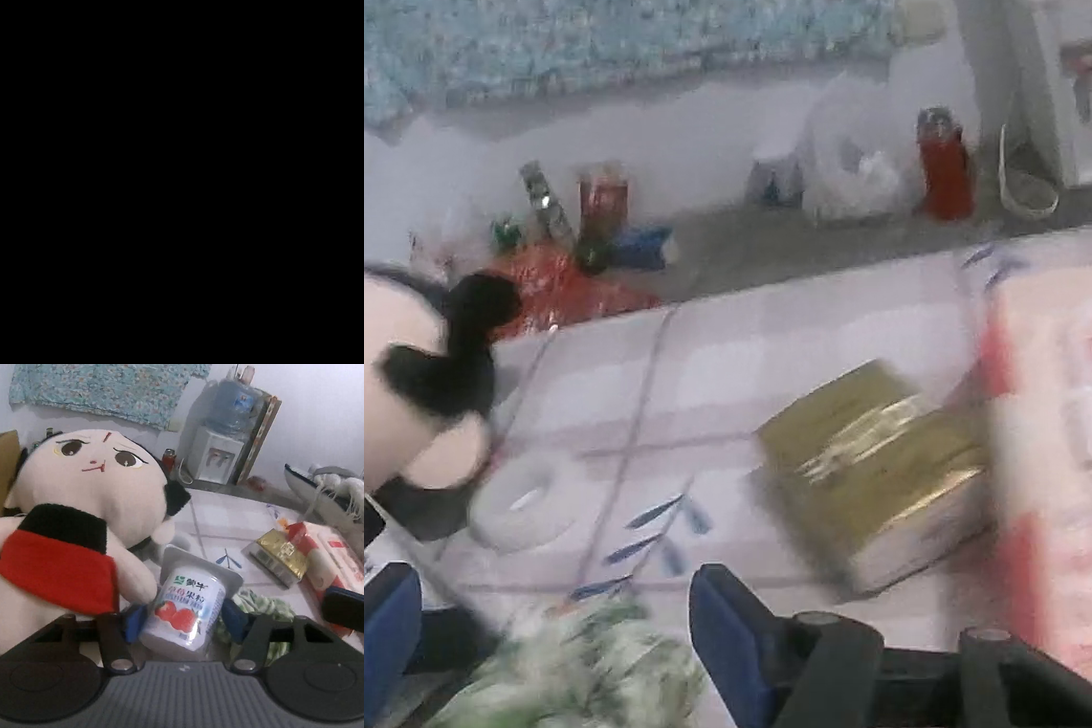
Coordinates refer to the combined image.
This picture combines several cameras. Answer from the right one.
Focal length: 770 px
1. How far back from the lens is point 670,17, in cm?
It's roughly 160.3 cm from the lens.
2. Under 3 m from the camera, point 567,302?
Yes.
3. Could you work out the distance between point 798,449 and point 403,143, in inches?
Looks like 70.2 in.
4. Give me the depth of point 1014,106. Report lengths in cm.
Looks like 160.3 cm.
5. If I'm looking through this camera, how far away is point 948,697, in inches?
Somewhere near 3.3 in.
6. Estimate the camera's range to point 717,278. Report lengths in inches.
I'd say 58.9 in.
